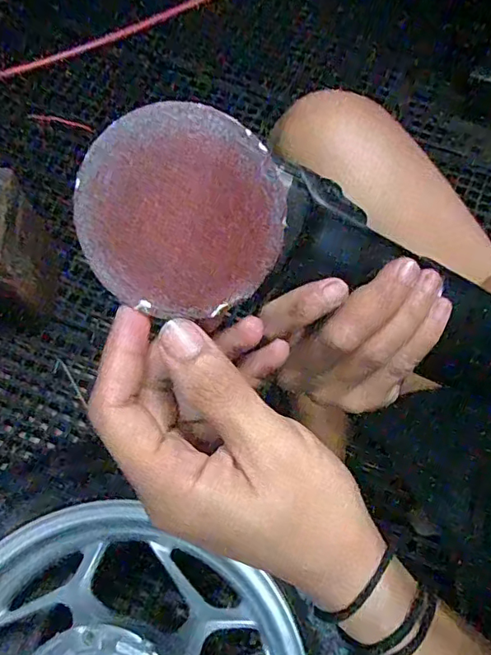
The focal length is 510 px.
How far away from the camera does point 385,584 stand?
18.8 centimetres

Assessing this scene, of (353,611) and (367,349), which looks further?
(367,349)

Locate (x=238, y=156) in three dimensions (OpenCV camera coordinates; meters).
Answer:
(-0.002, -0.059, 0.185)

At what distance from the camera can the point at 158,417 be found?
20.9 centimetres

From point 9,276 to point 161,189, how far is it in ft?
2.052

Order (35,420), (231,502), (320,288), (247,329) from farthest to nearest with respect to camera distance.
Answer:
(35,420), (320,288), (247,329), (231,502)

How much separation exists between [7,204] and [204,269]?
0.632 m

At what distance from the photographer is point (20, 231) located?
733 mm

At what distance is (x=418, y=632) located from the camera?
0.184 metres

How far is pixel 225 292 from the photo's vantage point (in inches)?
7.92

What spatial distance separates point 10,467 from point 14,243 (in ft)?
1.067

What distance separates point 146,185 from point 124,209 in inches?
0.44

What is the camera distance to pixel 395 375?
0.894 feet

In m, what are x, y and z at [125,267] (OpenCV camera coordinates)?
(-0.044, -0.022, 0.192)

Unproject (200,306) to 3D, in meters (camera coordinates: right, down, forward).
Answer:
(-0.017, -0.008, 0.202)

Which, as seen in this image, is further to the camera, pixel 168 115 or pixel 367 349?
pixel 367 349

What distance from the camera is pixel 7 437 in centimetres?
77.9

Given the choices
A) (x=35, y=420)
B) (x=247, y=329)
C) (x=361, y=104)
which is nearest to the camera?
(x=247, y=329)

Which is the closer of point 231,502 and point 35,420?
point 231,502

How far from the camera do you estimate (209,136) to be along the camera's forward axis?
181 mm

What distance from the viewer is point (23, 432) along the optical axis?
78.2 centimetres

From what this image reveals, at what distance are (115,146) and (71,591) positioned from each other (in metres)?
0.465

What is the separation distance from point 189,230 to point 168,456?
0.082m
